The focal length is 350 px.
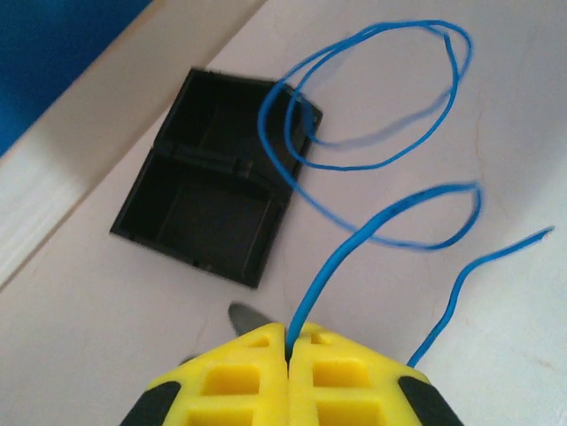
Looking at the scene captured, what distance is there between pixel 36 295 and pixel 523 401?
0.612 meters

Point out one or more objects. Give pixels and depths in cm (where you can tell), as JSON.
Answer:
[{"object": "blue cable", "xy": [337, 253]}, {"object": "black box", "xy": [205, 208], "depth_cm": 47.6}]

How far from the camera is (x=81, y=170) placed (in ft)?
1.679

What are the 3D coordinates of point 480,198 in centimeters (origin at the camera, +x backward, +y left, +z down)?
(-40.2, -22.9, -1.6)

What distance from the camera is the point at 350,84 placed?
19.31 inches

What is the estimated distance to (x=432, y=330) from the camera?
0.370 meters

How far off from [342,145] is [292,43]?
0.199 meters

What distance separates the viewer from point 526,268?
0.369 metres

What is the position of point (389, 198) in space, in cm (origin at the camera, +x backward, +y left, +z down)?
(-42.6, -12.9, -1.7)

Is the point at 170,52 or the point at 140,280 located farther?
the point at 170,52

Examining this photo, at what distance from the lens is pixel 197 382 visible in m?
0.064

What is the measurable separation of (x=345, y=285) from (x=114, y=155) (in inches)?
15.70

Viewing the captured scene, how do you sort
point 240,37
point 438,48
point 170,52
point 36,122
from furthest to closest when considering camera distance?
point 240,37 → point 170,52 → point 438,48 → point 36,122

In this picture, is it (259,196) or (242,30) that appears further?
(242,30)

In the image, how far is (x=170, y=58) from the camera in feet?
1.695

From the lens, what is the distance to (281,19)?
559 millimetres

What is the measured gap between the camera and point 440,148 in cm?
43.2

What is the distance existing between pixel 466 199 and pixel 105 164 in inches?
20.05
